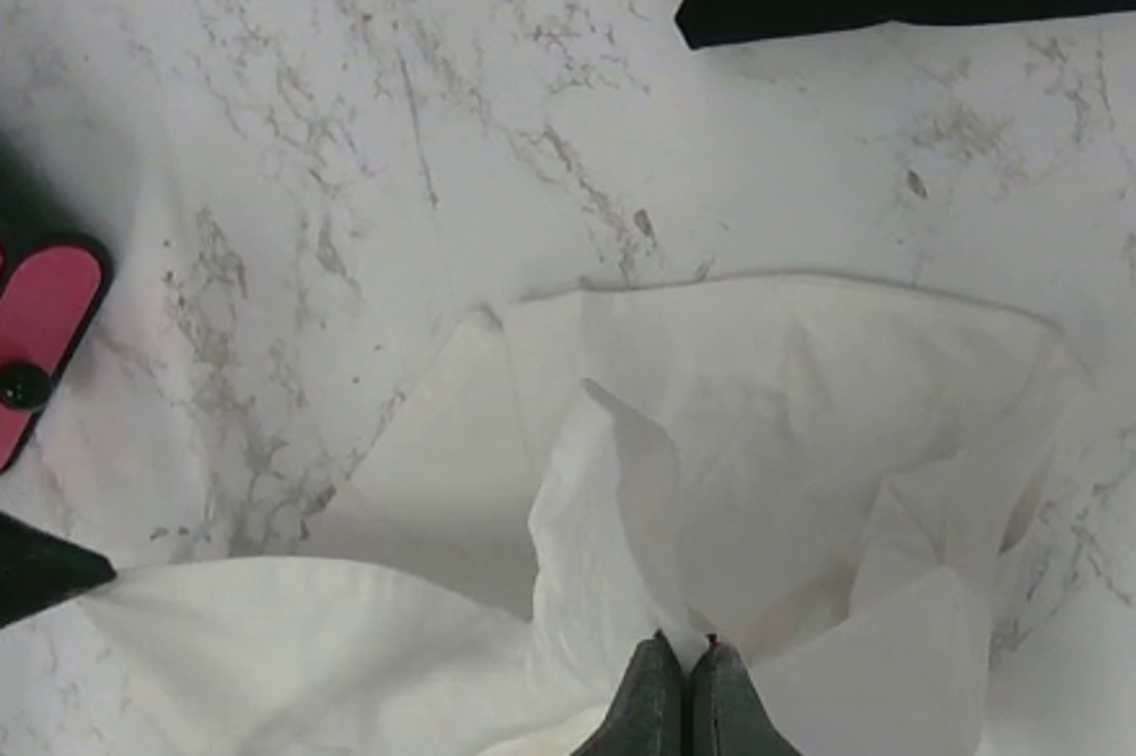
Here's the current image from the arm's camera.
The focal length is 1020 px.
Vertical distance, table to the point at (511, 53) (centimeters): 0.0
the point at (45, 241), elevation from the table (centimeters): 5.1
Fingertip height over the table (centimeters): 30.9
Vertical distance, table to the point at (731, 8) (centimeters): 2.7
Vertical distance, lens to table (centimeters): 44.6
